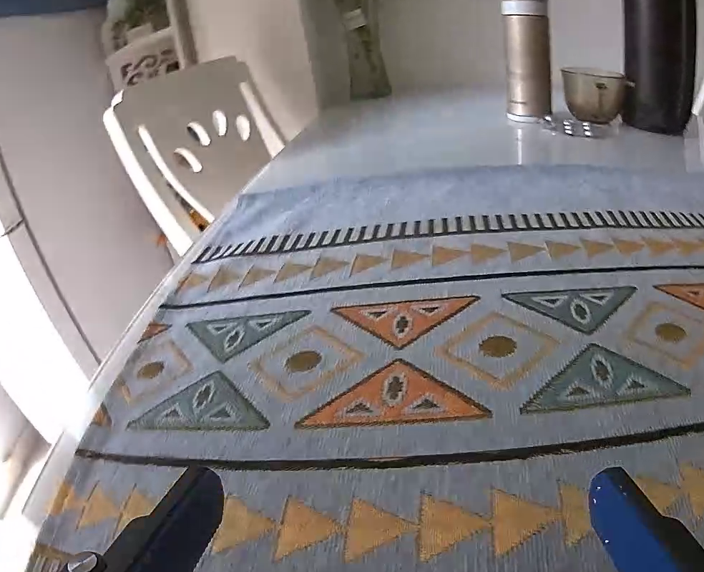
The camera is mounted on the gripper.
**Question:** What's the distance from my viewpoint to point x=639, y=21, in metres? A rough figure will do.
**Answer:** 0.45 m

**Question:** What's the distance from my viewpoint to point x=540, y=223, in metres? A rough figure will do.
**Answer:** 0.31 m

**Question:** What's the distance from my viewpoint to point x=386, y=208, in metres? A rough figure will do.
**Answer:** 0.37 m

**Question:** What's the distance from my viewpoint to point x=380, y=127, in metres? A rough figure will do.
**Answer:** 0.64 m

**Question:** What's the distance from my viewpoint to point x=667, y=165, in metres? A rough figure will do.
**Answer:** 0.40 m

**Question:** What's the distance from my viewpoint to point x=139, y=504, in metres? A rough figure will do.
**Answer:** 0.16 m

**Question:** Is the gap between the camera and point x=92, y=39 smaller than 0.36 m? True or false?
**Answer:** false

